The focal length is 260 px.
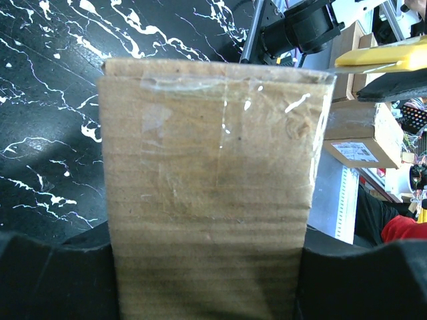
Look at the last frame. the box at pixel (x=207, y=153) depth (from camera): 0.060m
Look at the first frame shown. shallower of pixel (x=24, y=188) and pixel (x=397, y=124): pixel (x=24, y=188)
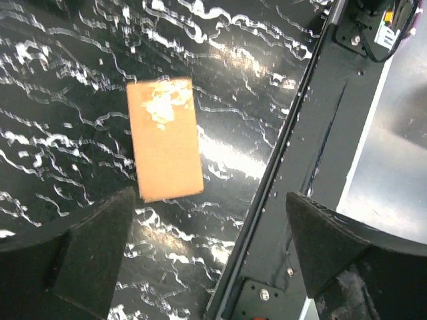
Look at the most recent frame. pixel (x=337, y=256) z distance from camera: 0.092m
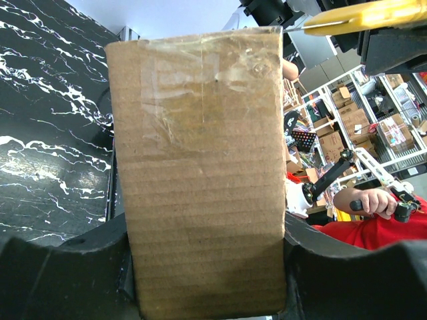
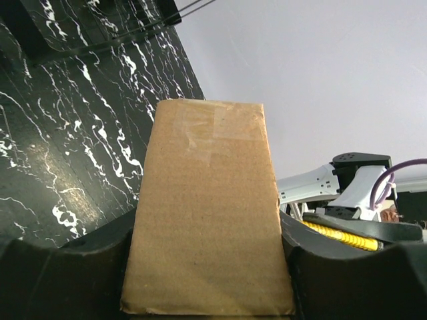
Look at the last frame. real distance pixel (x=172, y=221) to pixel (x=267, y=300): 0.039m
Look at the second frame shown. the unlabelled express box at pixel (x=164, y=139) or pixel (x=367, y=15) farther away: pixel (x=367, y=15)
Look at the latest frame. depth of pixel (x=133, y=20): 0.599m
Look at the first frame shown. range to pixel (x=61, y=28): 0.302m
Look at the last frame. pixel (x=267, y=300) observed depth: 0.077m
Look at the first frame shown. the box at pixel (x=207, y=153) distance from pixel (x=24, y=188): 0.291m
